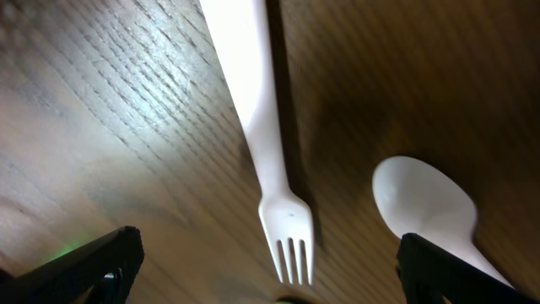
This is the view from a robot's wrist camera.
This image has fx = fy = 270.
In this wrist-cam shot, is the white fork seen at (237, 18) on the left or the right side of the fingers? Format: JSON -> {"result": "left"}
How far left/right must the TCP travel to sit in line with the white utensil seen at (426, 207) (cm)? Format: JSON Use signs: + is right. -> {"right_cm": 6.8}
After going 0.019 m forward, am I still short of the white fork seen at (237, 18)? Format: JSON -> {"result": true}
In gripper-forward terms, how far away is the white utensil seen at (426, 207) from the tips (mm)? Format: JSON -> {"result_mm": 24}
